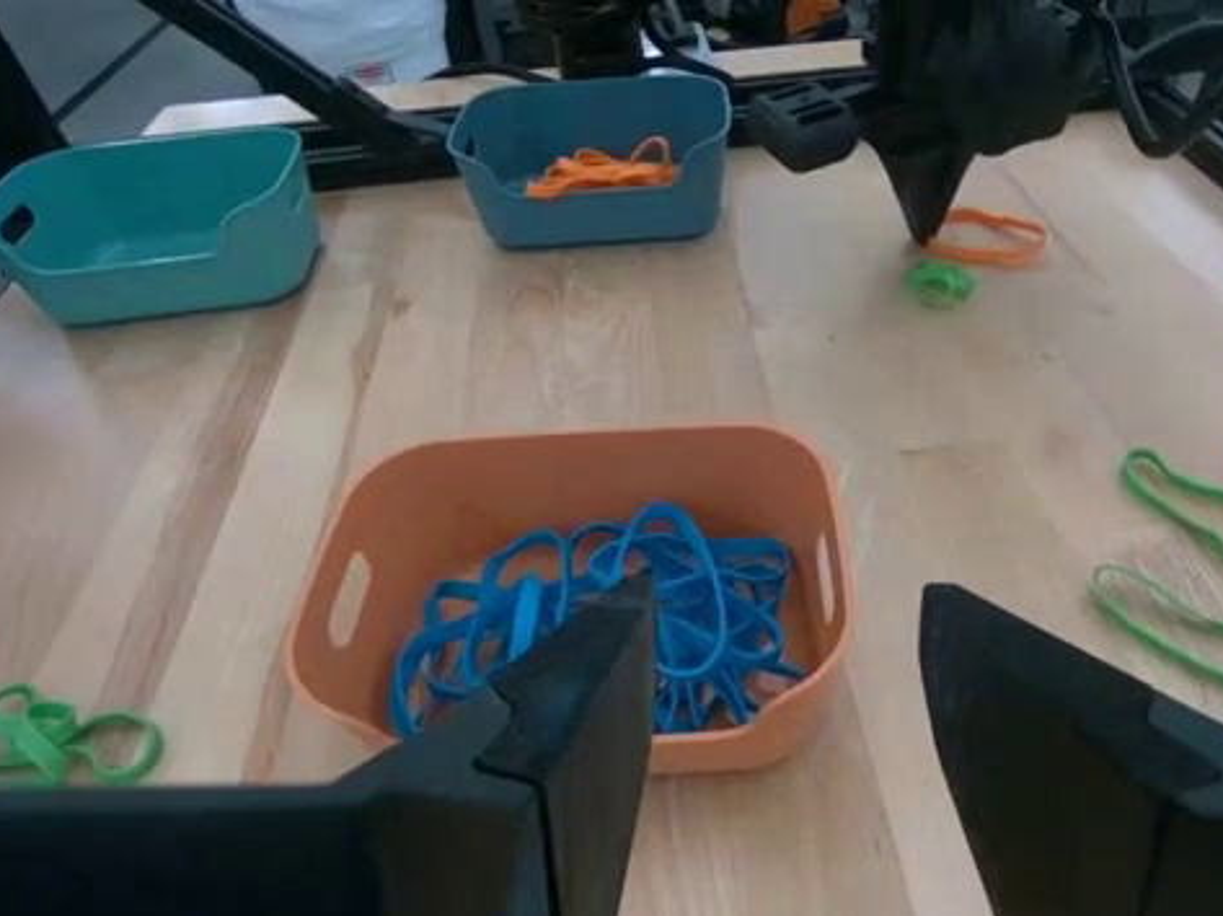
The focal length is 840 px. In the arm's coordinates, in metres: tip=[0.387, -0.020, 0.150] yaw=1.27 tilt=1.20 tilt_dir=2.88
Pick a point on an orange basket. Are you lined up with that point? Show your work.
Orange basket: pixel (446, 503)
Where the gripper would land if lowered straight down: below the picture
Error right in the picture ≈ -0.114 m
Error up in the picture ≈ 0.139 m
Picture right, in the arm's axes = (cos(yaw), sin(yaw)) = (cos(1.27), sin(1.27)) = (0.296, 0.955)
Picture up, in the arm's axes = (-sin(yaw), cos(yaw)) = (-0.955, 0.296)
Move = error right · picture right + error up · picture up = -0.114 · (0.296, 0.955) + 0.139 · (-0.955, 0.296) = (-0.166, -0.068) m
Goal = tip + move = (0.387, -0.020) + (-0.166, -0.068) = (0.221, -0.088) m
Length of the move = √((-0.166)² + (-0.068)²) = 0.179 m
Lined up (within 0.02 m)? 0.179 ≥ 0.02, so no
